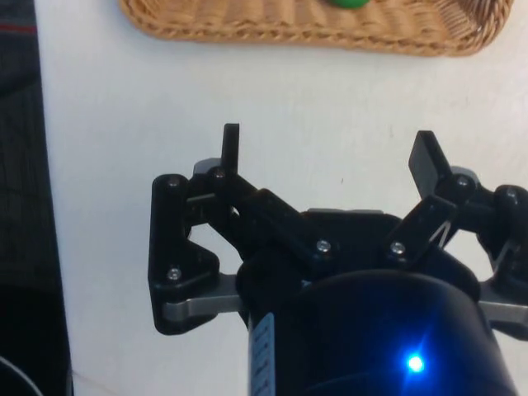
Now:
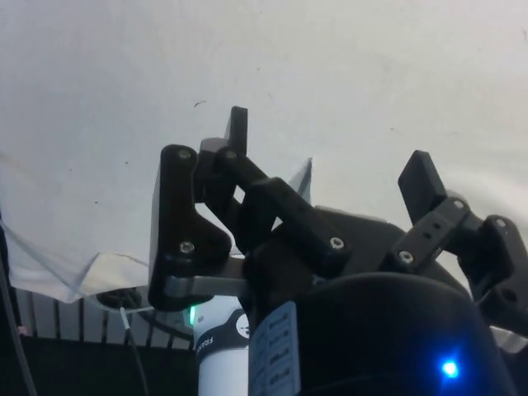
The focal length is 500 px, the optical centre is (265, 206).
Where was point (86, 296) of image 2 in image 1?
out of view
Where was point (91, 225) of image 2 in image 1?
out of view
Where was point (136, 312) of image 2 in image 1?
out of view
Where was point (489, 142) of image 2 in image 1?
out of view
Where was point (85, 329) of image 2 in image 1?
out of view
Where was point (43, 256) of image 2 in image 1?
out of view
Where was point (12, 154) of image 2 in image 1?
out of view
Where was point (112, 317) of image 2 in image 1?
out of view
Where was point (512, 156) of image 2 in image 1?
out of view
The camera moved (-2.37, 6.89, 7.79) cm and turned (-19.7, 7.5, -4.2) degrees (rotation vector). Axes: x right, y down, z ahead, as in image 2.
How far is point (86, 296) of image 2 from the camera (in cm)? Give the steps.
In image 1: out of view, so can't triangulate
Depth ~ 79.6 cm
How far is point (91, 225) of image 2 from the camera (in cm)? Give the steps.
In image 1: out of view, so can't triangulate
Depth ~ 69.5 cm
